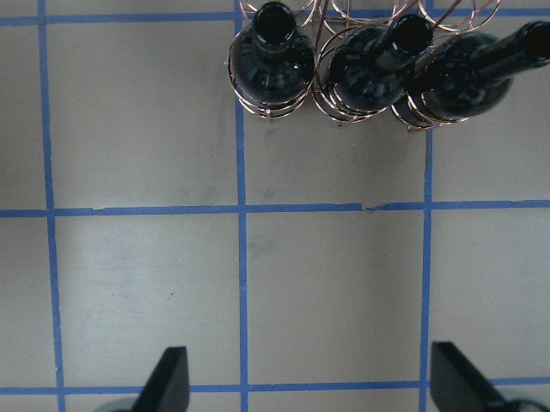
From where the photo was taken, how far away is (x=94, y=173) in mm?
502

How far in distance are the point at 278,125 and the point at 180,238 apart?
18.9 cm

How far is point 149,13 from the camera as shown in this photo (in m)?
0.486

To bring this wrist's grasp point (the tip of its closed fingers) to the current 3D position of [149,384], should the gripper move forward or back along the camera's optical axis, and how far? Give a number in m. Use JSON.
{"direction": "back", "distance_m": 0.043}

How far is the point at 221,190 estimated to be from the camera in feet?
1.655

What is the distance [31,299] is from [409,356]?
1.643 ft

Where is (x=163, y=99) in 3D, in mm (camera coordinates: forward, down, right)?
(495, -129, -145)

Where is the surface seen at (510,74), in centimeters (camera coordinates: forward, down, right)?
(28.1, -9.2, 16.3)

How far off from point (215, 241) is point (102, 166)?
170 millimetres

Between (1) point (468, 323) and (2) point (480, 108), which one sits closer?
(2) point (480, 108)

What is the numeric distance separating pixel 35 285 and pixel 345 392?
42.9cm

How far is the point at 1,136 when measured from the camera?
0.497 meters

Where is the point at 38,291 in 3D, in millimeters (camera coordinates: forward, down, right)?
(514, 114, -314)

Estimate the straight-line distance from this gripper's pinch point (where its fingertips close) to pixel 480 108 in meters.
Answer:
0.278

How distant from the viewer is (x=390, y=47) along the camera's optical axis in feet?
0.841

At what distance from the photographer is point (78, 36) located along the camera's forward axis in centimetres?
48.8

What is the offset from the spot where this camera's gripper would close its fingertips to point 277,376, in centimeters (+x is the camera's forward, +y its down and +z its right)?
(36.6, 16.9, -1.5)

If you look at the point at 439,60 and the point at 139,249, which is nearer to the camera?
the point at 439,60

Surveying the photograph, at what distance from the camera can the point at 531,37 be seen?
0.808 ft

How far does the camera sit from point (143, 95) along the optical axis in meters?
0.494

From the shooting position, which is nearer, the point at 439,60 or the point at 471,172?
the point at 439,60

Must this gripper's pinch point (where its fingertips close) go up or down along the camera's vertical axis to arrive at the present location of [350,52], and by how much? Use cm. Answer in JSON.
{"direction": "up", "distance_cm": 18.7}

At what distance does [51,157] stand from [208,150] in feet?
0.652

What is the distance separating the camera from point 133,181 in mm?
503

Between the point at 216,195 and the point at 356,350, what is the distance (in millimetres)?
273
